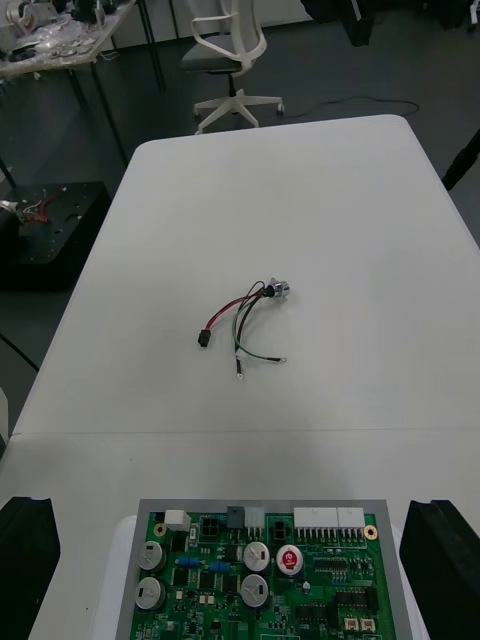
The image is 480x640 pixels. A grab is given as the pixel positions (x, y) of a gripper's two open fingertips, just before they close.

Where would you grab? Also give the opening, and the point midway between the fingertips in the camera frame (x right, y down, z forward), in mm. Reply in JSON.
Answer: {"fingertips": [[288, 516], [296, 614]], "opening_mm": 59, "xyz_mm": [40, 168, 271]}

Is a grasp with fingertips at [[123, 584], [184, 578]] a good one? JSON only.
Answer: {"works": true}

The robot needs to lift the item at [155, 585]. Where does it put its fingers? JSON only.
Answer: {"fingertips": [[127, 577], [182, 576]]}

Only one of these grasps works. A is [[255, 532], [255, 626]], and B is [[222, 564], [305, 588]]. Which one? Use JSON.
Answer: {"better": "A", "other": "blocked"}

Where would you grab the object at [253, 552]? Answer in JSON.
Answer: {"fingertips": [[246, 629], [271, 528]]}

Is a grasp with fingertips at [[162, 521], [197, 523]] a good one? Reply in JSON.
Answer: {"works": true}

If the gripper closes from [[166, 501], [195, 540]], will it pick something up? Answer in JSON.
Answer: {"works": true}

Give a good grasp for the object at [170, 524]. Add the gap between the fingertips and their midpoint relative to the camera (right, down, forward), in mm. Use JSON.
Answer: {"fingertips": [[153, 522], [207, 519]], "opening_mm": 42, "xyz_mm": [-41, 153, 298]}

